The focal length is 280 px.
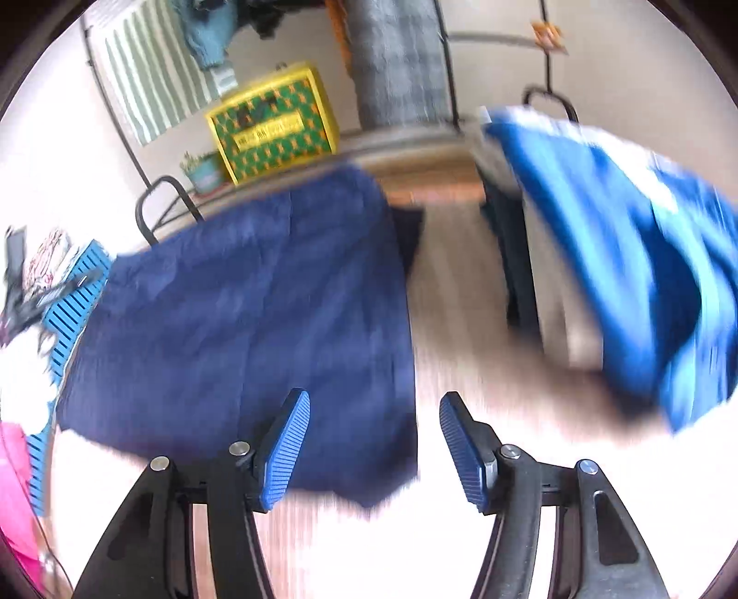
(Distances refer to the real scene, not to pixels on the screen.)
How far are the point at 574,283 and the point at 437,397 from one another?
0.10 m

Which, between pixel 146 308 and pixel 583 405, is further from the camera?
pixel 146 308

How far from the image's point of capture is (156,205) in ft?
3.20

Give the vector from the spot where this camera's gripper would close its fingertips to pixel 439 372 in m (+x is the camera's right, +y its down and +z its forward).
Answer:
(0.040, -0.004, 0.038)

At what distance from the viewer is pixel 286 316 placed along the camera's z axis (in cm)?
19.4

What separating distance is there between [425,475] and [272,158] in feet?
2.66

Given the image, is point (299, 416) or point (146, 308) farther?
point (146, 308)

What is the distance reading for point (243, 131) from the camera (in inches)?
23.12

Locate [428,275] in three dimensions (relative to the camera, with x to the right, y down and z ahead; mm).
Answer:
(45, -34, 219)

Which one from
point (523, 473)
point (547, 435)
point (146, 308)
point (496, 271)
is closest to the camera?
point (523, 473)

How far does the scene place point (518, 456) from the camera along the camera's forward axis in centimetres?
6.8

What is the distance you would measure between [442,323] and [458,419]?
0.344ft

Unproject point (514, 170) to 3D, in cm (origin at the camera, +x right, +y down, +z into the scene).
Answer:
(6.4, -6.6, 10.2)

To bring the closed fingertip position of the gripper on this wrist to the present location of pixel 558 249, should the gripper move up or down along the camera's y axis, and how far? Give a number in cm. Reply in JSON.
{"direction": "up", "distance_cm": 6.5}

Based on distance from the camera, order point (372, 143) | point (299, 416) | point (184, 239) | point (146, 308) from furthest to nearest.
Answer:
point (372, 143)
point (184, 239)
point (146, 308)
point (299, 416)

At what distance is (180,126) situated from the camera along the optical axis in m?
0.82

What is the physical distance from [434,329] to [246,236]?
217mm

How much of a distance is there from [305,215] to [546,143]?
0.753 ft

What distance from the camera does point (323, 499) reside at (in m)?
0.13

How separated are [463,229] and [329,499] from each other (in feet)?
0.80

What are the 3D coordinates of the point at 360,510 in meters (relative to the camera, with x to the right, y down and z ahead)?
(-0.006, 0.103, 0.127)

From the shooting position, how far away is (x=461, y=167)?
0.91m

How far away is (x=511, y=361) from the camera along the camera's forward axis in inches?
6.32

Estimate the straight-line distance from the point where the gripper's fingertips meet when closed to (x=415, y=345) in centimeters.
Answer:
6.4

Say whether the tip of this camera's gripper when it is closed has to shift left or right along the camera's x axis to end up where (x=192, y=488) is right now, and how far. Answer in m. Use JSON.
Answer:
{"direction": "left", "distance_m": 0.051}

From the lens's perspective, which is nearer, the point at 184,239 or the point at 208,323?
the point at 208,323

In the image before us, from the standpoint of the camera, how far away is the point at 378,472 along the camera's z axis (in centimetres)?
13.4
